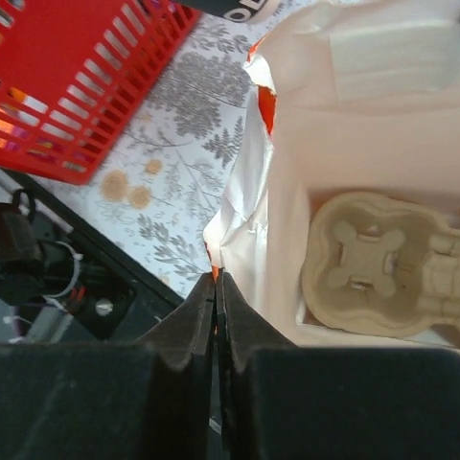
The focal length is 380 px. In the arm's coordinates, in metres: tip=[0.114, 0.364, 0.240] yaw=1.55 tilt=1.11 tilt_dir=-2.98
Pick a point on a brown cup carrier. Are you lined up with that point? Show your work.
Brown cup carrier: pixel (388, 272)
Spot straight below the gripper: (302, 300)
Offset right in the image ≈ 0.074 m
Offset up in the image ≈ 0.018 m
Image right, in the arm's axes = (cos(yaw), sin(yaw)) = (cos(1.55), sin(1.55)) = (0.021, 1.000)
Image up, in the arm's axes = (-sin(yaw), cos(yaw)) = (-1.000, 0.021)
Move = offset right * image right + offset up * image up = 0.074 * (0.021, 1.000) + 0.018 * (-1.000, 0.021) = (-0.016, 0.074) m
New position = tip + move = (0.114, 0.364) + (-0.016, 0.074) = (0.098, 0.438) m
Distance to move = sqrt((-0.016)^2 + 0.074^2) = 0.076 m
Lined up (within 0.02 m)? 0.076 >= 0.02, so no
